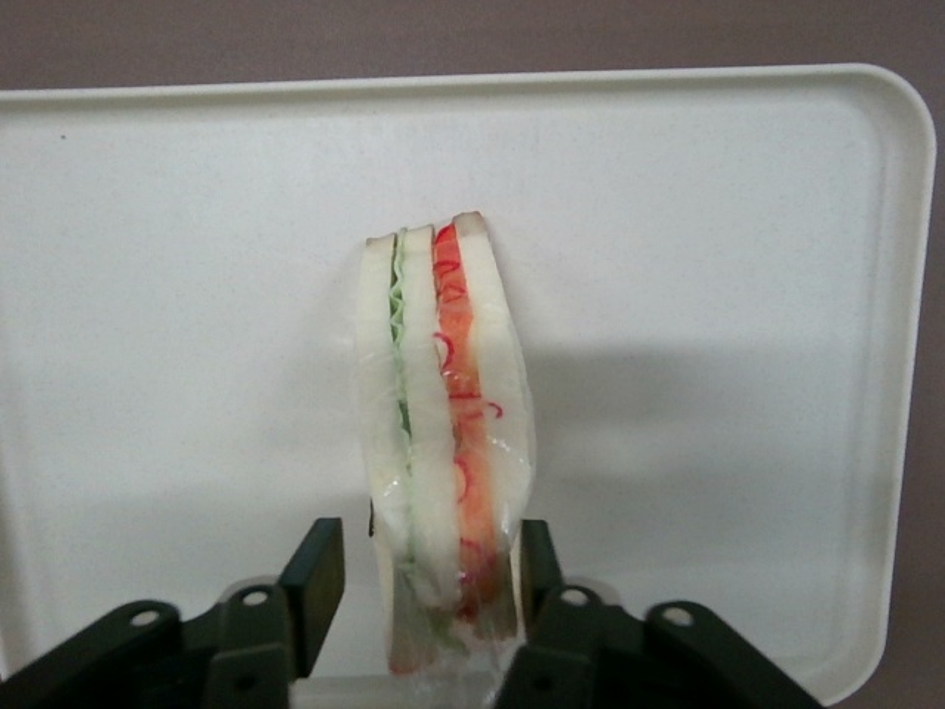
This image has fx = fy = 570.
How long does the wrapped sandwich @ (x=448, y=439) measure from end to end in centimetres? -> Around 13.8 centimetres
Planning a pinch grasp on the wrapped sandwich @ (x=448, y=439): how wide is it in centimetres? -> Around 4.7 centimetres
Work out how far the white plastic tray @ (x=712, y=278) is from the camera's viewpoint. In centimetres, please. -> Around 22.6 centimetres
